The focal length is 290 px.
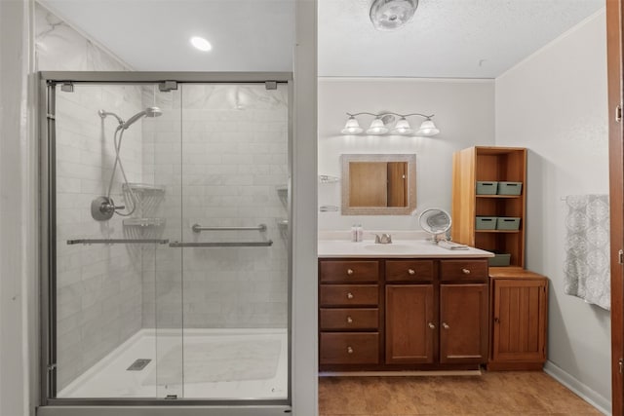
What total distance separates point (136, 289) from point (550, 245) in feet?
9.53

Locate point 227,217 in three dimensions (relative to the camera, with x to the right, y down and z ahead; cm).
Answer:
(-51, 6, 174)

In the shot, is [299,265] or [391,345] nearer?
[299,265]

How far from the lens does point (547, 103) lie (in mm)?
2146

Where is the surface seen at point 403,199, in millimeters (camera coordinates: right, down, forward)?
(836, -80, 2637)

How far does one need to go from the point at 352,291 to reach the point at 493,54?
7.02 ft

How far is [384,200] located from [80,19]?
98.0 inches

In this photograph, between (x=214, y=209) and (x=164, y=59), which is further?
(x=164, y=59)

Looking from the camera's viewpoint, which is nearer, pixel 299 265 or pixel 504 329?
pixel 299 265

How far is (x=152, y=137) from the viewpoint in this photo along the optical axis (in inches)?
67.6

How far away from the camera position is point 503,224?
2377mm

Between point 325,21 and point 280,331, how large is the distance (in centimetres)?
195

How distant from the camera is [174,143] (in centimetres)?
170

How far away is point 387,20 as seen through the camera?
1.68 m

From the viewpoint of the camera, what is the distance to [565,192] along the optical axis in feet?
6.63

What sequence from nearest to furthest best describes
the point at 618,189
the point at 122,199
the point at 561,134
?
1. the point at 618,189
2. the point at 122,199
3. the point at 561,134

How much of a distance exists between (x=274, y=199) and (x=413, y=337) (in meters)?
1.38

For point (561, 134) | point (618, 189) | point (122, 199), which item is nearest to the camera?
point (618, 189)

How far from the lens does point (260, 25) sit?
1818mm

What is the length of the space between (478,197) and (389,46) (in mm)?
1425

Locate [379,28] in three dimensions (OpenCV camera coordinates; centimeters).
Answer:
(42, -110, 177)

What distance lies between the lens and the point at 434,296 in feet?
6.67

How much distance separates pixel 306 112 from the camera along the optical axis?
1399 mm
